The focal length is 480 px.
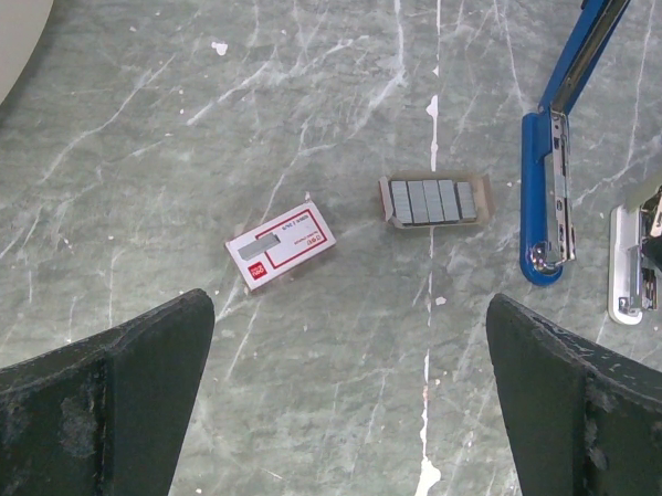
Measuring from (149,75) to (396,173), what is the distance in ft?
0.653

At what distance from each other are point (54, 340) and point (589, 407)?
320 millimetres

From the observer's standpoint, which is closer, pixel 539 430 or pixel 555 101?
pixel 539 430

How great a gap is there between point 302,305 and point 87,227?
153mm

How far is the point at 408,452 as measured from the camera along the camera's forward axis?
33.3 centimetres

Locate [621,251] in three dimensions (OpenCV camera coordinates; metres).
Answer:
(0.257, 0.003, 0.401)

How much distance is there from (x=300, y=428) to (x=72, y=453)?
0.258 meters

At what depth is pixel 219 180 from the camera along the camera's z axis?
1.158 feet

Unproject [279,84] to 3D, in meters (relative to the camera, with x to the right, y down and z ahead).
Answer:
(-0.040, -0.129, 0.379)

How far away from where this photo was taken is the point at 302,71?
0.385m

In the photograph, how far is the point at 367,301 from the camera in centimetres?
35.3

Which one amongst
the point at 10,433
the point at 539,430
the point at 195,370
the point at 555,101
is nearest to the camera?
the point at 10,433

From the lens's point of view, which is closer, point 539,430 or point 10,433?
point 10,433

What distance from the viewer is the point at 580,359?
0.088 metres

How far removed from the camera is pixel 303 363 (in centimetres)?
33.4

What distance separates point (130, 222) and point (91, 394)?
0.269m

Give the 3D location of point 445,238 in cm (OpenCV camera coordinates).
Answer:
(9.2, -0.8, 37.6)

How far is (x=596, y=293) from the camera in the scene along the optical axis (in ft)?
1.277

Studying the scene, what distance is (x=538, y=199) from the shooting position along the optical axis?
0.383 meters

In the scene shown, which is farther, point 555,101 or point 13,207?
point 555,101

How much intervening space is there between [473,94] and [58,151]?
32.8cm

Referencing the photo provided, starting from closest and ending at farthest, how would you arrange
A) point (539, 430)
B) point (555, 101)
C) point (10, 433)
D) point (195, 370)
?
point (10, 433), point (539, 430), point (195, 370), point (555, 101)

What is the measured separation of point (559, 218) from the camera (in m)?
0.365
